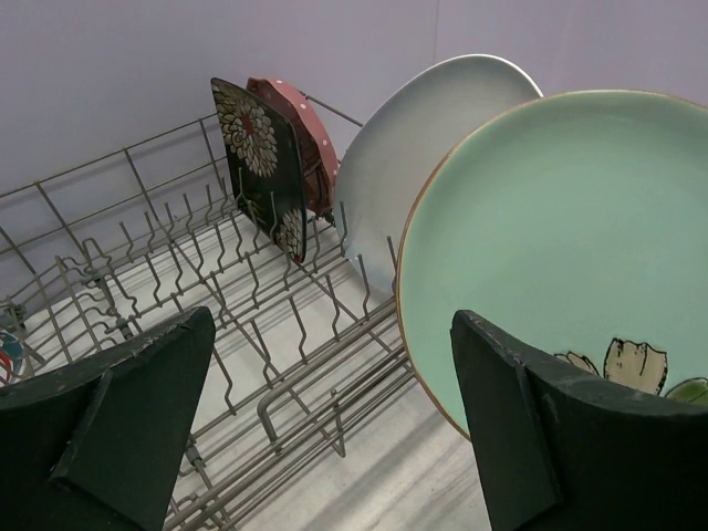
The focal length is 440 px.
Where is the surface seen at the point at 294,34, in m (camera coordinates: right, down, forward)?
(-0.074, -0.341, 0.626)

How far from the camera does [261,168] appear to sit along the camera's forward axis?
21.89 inches

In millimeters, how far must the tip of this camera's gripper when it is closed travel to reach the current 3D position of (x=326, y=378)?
349

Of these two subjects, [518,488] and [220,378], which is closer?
[518,488]

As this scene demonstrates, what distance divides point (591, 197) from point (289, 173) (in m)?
0.337

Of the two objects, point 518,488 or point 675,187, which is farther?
point 675,187

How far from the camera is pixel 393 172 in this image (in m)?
0.468

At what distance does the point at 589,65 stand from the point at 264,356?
0.604 meters

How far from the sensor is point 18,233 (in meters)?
0.535

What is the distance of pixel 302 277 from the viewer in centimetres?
55.3

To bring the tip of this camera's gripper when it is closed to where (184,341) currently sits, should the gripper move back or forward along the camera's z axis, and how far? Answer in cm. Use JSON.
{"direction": "back", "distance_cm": 2.5}

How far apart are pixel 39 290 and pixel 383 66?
0.635 metres

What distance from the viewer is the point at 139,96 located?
0.541 meters

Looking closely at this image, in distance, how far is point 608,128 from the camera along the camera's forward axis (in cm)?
22.1

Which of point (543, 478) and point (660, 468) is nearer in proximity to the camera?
point (660, 468)

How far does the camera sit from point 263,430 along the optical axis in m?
0.444

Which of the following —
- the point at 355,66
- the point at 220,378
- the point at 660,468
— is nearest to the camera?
the point at 660,468

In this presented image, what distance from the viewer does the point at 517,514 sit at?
0.092 meters

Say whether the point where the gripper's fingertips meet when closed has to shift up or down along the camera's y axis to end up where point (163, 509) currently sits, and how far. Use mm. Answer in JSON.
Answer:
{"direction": "down", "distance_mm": 45}

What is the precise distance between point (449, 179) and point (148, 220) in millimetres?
524

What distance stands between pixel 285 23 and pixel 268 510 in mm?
607

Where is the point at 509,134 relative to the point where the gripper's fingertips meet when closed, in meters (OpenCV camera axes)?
(0.091, -0.087, 0.076)

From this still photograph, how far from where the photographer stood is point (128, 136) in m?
0.558

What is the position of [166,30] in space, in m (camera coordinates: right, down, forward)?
(-0.217, -0.290, 0.521)

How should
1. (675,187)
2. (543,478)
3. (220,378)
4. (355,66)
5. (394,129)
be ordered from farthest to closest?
(355,66)
(220,378)
(394,129)
(675,187)
(543,478)

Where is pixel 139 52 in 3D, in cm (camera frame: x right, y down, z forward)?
(-24.7, -26.0, 51.5)

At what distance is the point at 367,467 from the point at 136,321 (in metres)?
0.339
